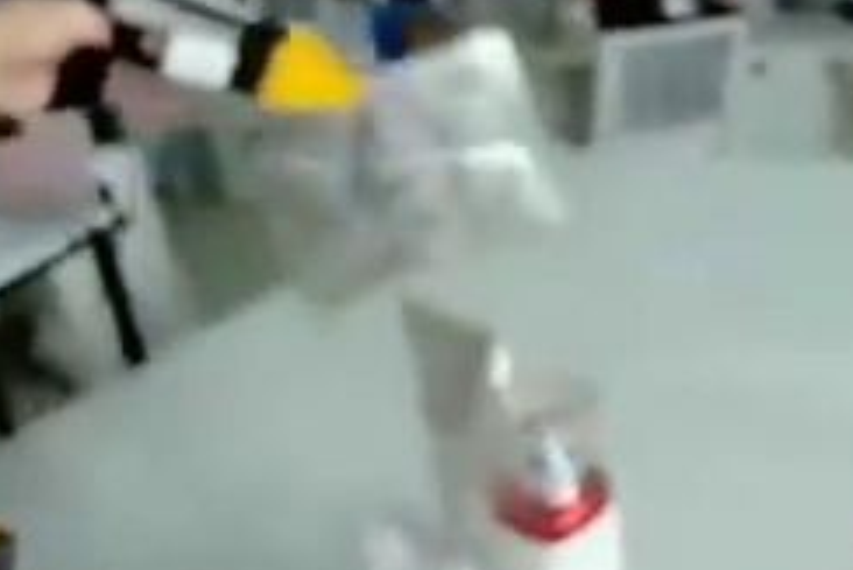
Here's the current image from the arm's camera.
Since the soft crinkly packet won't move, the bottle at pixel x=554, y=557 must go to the left in the image to meet it.
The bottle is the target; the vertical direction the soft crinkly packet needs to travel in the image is down.
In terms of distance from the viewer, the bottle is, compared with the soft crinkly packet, closer.
